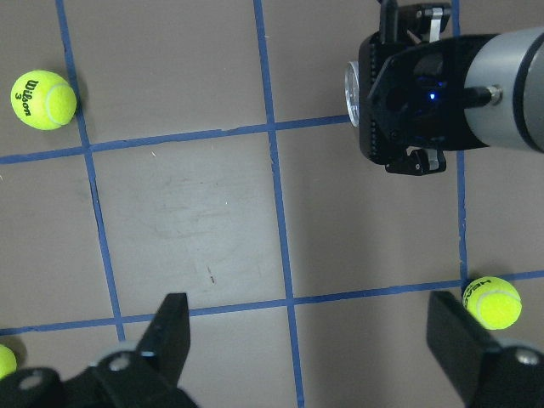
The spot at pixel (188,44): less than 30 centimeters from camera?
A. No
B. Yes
A.
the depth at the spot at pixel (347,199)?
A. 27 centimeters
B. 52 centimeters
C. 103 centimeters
B.
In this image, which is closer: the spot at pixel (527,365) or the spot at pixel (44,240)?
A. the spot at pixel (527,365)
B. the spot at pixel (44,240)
A.
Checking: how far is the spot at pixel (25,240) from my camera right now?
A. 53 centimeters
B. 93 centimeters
A.
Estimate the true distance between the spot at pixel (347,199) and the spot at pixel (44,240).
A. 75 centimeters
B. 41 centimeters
B.
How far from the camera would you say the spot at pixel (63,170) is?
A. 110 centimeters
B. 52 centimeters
B.
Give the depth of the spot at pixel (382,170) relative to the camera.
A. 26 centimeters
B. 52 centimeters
B.
